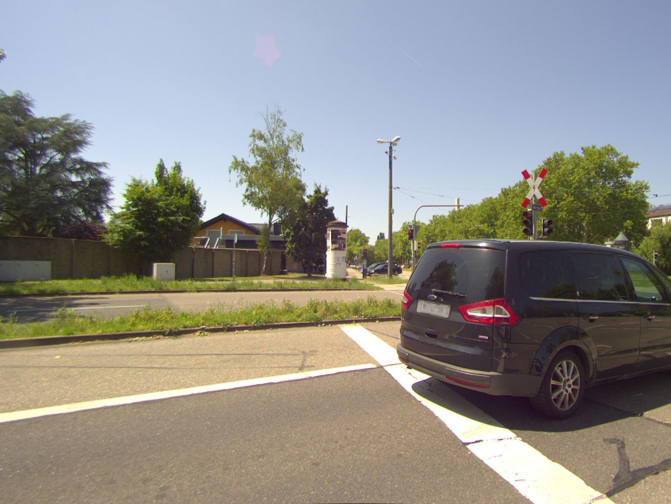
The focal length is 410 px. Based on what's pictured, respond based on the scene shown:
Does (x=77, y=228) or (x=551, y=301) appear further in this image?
(x=77, y=228)

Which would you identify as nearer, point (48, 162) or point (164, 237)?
point (164, 237)

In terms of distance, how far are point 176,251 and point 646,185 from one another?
1994 inches

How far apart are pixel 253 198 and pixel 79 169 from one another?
1077 inches

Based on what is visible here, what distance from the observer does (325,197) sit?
3857 centimetres

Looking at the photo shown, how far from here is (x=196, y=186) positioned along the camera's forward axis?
92.6 ft

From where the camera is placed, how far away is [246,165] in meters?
35.4

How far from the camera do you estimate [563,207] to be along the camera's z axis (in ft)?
159

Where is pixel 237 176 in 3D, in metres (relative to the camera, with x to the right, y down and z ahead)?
(-7.57, -5.65, 32.71)

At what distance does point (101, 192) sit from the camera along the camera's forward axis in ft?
164

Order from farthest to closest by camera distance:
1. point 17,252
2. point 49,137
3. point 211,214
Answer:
point 211,214
point 49,137
point 17,252

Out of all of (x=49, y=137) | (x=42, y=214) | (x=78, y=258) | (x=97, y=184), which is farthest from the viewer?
(x=97, y=184)

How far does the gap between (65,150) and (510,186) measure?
219 ft

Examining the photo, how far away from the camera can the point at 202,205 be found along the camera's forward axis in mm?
29148

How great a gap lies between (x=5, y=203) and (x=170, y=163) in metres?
30.1

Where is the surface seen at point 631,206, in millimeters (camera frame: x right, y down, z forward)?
(35205, -5250, 47084)

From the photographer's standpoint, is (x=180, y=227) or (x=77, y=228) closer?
(x=180, y=227)

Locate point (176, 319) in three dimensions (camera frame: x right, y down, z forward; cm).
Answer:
(-307, 126, 821)

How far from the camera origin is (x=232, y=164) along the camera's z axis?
35098mm

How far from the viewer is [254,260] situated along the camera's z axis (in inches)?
1533

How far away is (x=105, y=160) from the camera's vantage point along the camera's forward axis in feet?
167

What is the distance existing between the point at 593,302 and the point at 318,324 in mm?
5625

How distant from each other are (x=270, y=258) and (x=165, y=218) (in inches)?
647
